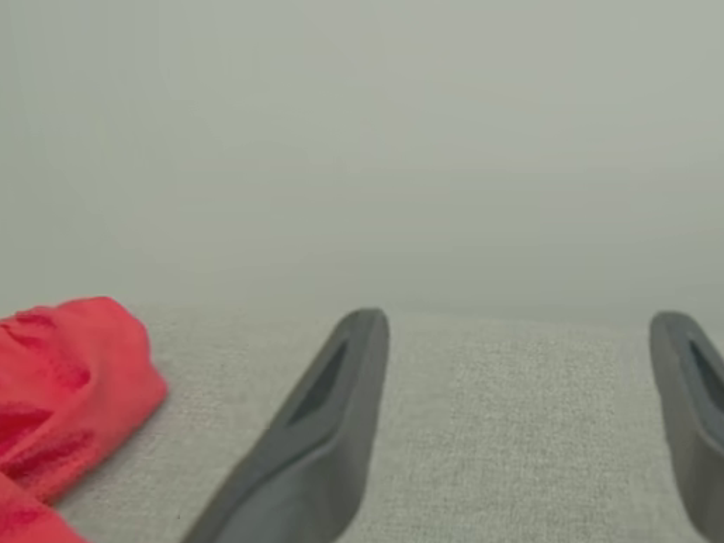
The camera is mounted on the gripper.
Question: Distance between the surface at x=104, y=384 and the surface at x=166, y=275 please
I need it in inches. Digits only.
Answer: 20

Question: Distance between the surface at x=511, y=435 and the surface at x=558, y=525 please
I need it in inches. Digits only.
Answer: 2

Question: Distance between the surface at x=481, y=386 and the surface at x=141, y=65 please
I need it in inches. Digits only.
Answer: 20

Question: 7 in — is the surface at x=558, y=525 closer than that to the camera? (yes/no)
Answer: no

